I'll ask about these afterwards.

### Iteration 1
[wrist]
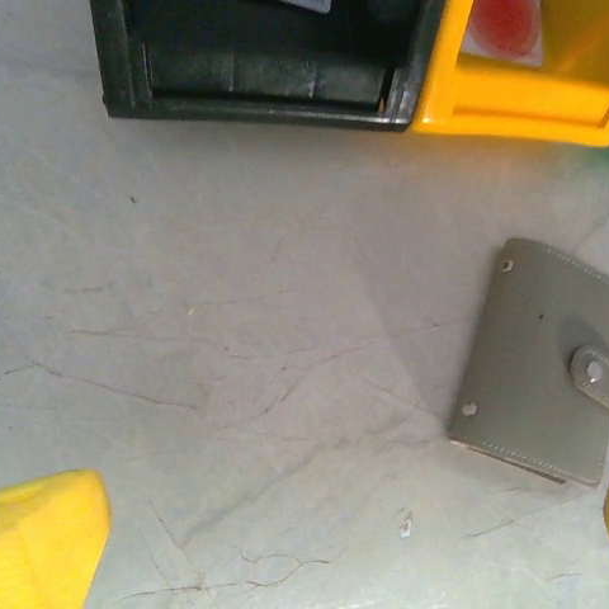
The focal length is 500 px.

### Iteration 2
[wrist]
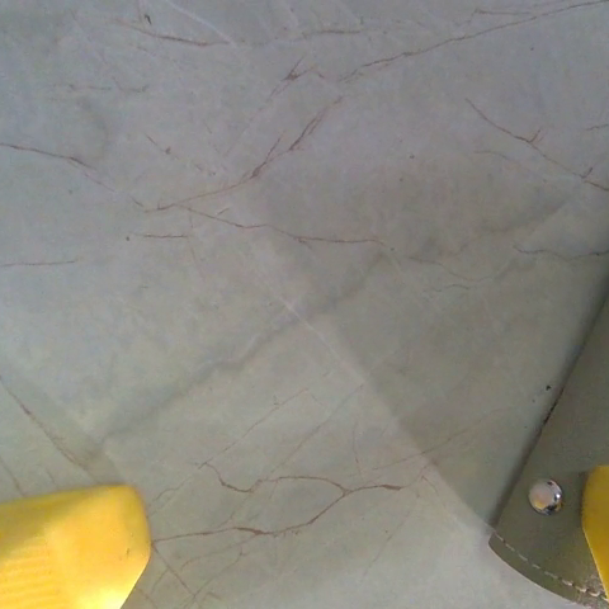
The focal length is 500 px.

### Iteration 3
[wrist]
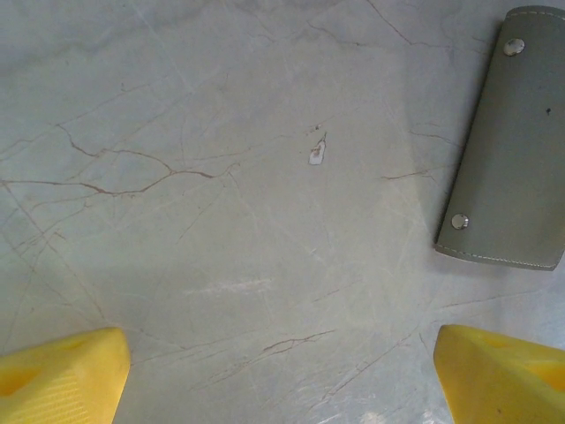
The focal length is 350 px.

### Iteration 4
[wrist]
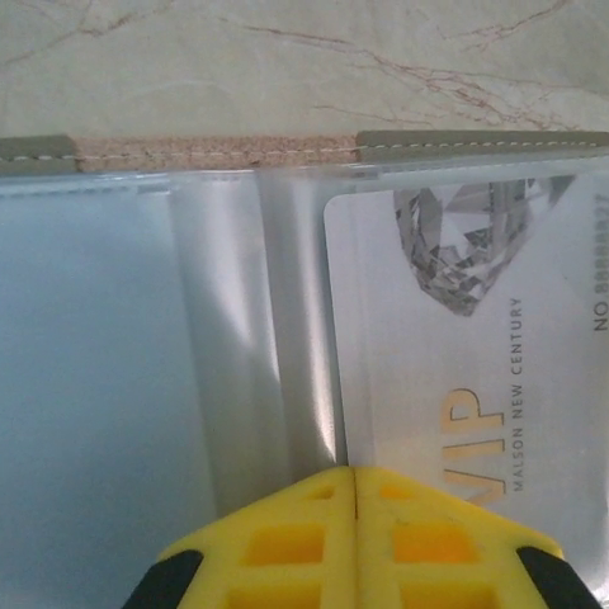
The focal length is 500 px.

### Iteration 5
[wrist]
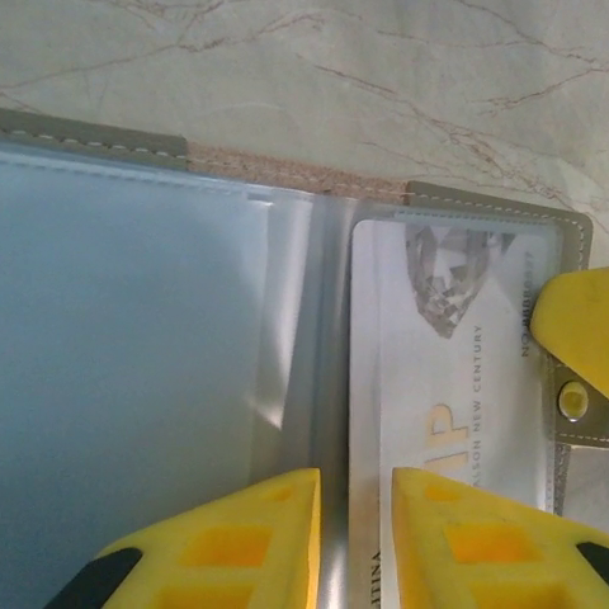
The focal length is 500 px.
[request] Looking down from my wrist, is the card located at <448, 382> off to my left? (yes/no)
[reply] No
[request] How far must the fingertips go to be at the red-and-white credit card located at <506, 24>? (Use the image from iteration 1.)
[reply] ~27 centimeters
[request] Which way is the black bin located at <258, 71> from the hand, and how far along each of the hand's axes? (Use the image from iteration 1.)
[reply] 4 centimeters left, 7 centimeters up and 14 centimeters forward
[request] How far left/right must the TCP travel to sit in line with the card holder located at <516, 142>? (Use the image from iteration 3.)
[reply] 10 centimeters right
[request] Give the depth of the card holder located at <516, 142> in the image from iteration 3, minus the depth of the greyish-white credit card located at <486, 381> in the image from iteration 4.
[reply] 5 centimeters
